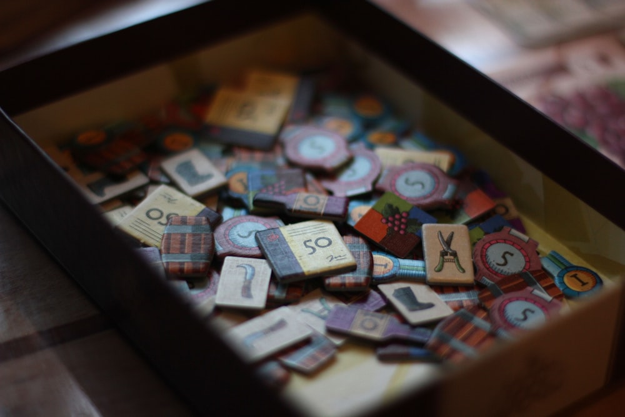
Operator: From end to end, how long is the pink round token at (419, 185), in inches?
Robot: I'd say 1 inch.
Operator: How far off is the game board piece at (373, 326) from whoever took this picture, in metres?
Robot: The depth is 0.31 metres.
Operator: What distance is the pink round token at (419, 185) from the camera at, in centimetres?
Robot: It's roughly 36 centimetres from the lens.
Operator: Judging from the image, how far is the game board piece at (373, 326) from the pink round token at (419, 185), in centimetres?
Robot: My estimate is 7 centimetres.
